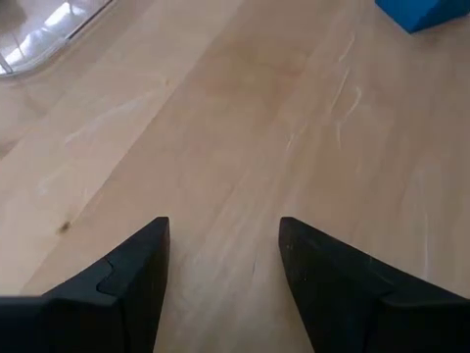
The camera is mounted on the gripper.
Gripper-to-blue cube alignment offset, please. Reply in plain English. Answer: For the TCP to aim directly at the blue cube, the required in-plane correction is 0.101 metres to the right and 0.079 metres up.
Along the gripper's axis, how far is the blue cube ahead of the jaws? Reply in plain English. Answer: The forward distance from the fingertips along the tool axis to the blue cube is 0.077 metres.
